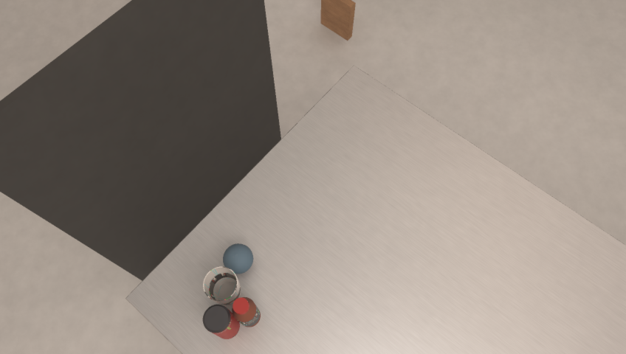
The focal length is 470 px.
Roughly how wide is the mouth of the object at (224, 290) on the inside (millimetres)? 66 mm
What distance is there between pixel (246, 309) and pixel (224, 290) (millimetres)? 169 mm
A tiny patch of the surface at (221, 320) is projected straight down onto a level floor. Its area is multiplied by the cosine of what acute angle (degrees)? 0 deg
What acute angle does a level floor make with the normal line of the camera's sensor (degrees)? 66 deg
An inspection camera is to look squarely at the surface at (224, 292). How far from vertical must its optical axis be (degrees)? 0 deg
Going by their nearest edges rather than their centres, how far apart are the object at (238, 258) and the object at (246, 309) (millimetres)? 65 mm
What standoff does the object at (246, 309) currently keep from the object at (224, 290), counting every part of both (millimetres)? 11 mm
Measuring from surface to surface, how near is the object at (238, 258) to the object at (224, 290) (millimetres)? 9 mm
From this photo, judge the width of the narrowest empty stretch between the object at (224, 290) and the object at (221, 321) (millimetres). 9 mm
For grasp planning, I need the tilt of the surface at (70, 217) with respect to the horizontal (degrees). 90 deg
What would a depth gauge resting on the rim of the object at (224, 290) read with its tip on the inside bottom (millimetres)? 104 mm
